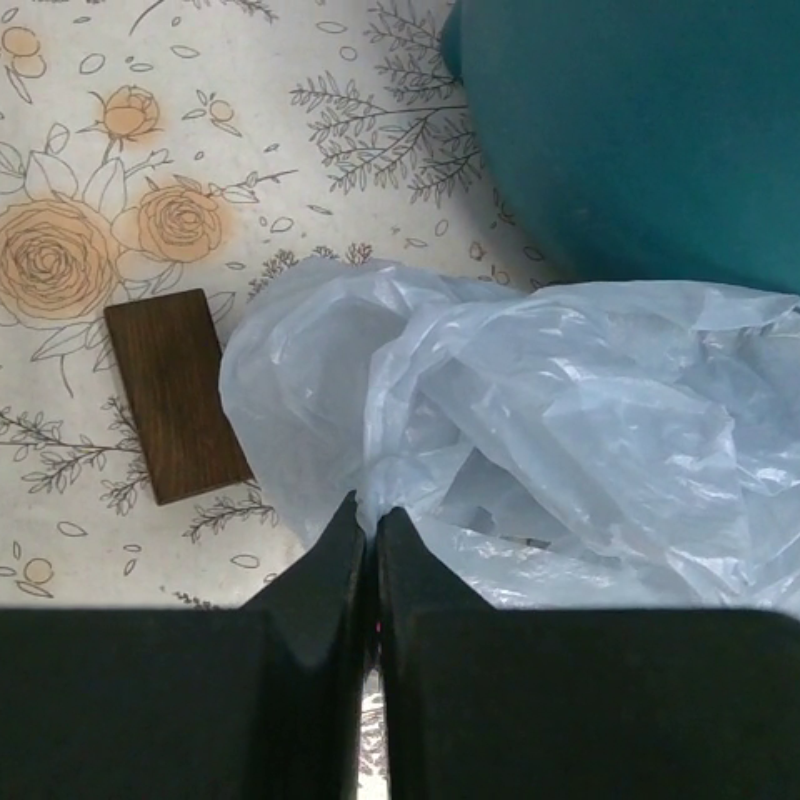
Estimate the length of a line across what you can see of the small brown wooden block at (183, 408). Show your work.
Physical size ≈ 5.9 cm
Edges: (153, 299), (206, 490)
Apparent size = √((206 − 153)² + (490 − 299)²) = 198 px
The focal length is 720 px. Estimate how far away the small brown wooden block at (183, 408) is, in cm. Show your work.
Distance from the camera = focal length × physical size / apparent size = 720 × 5.9 / 198 = 21.5 cm
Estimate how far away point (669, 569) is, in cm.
16.3
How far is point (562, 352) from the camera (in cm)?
17.1
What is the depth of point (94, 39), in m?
0.232
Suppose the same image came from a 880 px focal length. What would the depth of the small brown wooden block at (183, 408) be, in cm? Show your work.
Distance from the camera = focal length × physical size / apparent size = 880 × 5.9 / 198 = 26.2 cm
